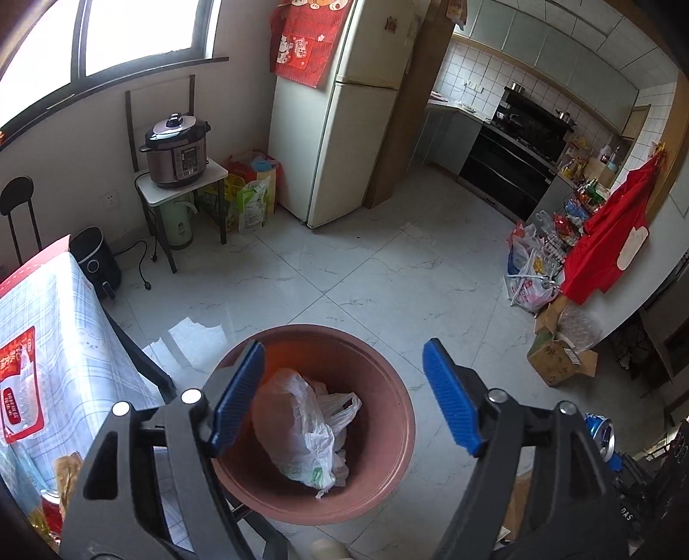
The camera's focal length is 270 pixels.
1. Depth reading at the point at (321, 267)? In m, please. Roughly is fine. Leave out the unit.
1.4
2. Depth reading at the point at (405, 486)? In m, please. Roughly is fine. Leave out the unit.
0.8
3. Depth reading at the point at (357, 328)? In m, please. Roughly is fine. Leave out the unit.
1.2
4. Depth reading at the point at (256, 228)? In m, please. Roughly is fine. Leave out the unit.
1.4
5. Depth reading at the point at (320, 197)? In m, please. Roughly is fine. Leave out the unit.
1.4
